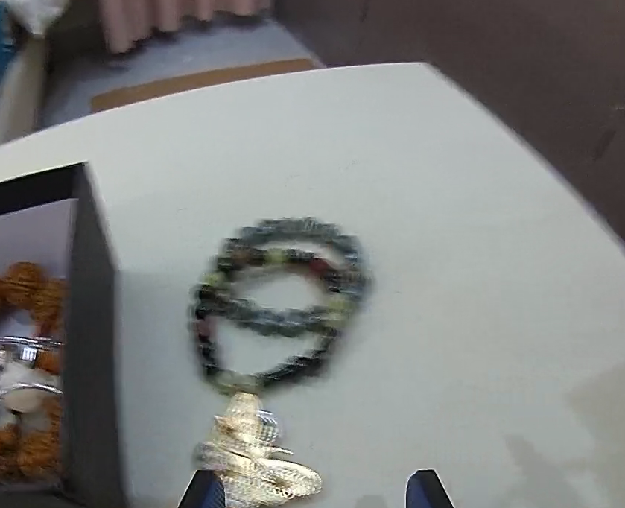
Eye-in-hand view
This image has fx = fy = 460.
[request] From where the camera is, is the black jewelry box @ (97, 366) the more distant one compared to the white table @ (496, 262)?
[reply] No
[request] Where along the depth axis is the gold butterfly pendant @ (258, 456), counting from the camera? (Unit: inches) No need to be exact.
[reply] About 5 inches
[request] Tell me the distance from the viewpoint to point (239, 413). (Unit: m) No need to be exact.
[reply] About 0.15 meters
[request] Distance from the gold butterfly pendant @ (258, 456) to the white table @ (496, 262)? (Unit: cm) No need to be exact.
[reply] About 14 centimeters
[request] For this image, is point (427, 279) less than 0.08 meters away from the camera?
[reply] No
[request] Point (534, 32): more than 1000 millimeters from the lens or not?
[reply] No
